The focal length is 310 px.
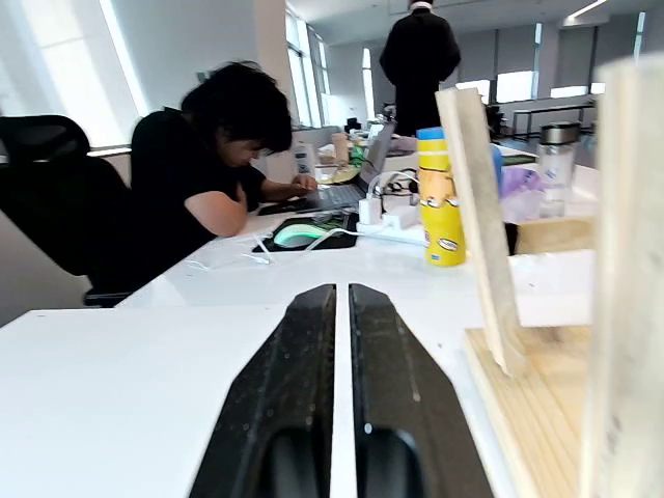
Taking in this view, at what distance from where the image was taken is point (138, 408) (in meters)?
0.311

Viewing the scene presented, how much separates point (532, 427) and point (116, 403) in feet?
1.230

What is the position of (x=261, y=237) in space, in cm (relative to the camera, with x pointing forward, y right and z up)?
(80.6, -19.7, 8.8)

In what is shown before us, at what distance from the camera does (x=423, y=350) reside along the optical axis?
0.066 m

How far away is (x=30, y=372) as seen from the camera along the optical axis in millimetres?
381

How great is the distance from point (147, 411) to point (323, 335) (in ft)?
1.058

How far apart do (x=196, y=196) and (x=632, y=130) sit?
85.4 cm

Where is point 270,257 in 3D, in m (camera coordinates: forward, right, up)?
(0.668, -0.145, 0.029)

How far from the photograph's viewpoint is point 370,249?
643mm

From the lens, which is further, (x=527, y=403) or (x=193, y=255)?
(x=193, y=255)

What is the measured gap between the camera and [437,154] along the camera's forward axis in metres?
0.457

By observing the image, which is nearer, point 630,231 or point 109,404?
point 630,231

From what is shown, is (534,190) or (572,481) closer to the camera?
(572,481)

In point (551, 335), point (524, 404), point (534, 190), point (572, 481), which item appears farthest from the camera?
point (534, 190)

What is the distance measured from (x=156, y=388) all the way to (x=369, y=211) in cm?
51.0

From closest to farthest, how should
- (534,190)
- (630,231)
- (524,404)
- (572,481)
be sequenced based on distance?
1. (630,231)
2. (572,481)
3. (524,404)
4. (534,190)

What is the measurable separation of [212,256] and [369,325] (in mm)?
705

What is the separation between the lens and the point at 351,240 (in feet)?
2.320

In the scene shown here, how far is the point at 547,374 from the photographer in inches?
10.18

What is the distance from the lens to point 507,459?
212 mm

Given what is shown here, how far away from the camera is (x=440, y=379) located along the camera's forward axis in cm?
6.0

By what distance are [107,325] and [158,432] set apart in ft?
0.886

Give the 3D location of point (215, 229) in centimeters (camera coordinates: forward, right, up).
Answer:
(82.5, -32.4, 10.9)
